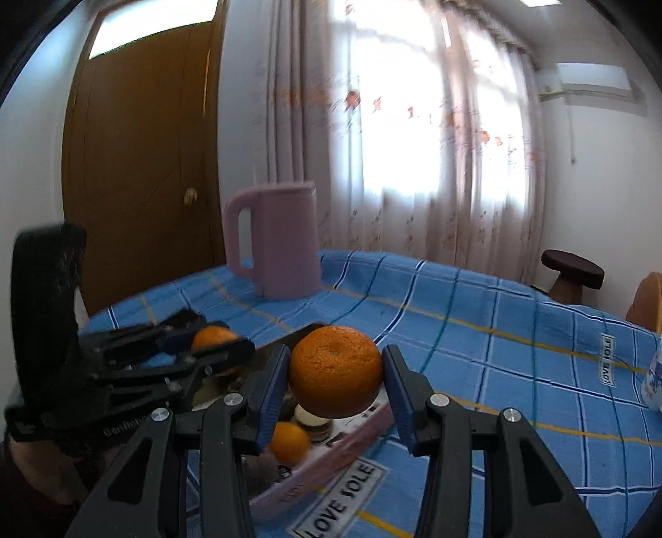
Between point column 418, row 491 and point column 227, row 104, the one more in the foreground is point column 418, row 491.
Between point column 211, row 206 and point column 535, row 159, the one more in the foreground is point column 211, row 206.
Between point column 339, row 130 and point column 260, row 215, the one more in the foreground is point column 260, row 215.
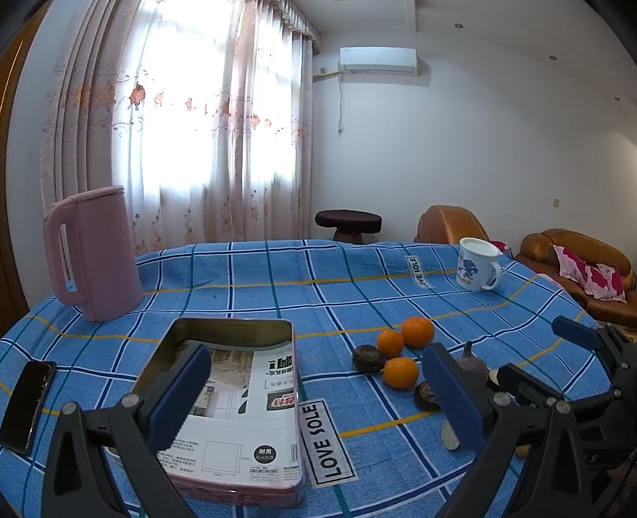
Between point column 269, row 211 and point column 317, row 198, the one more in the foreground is point column 269, row 211.
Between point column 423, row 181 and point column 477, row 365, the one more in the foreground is point column 477, row 365.
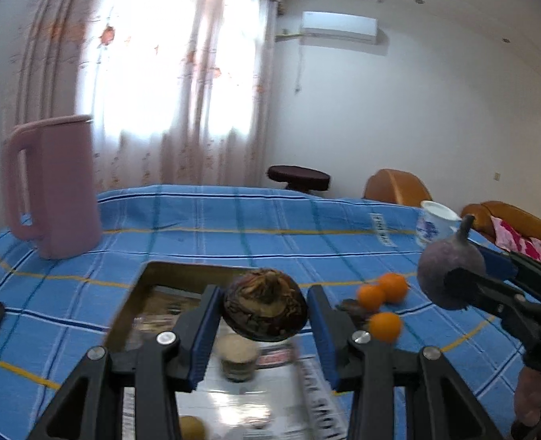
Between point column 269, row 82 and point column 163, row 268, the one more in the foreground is point column 163, row 268.
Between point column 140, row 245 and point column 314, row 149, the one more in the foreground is point column 140, row 245.
